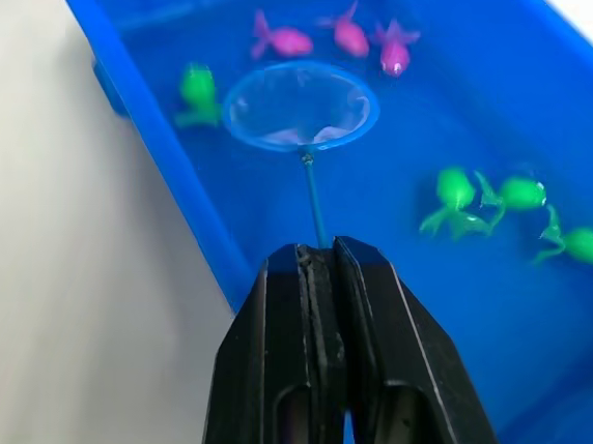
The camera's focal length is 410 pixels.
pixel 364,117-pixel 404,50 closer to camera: pixel 364,117
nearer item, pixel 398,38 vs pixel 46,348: pixel 46,348
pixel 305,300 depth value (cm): 6.7
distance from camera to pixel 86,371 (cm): 18.3
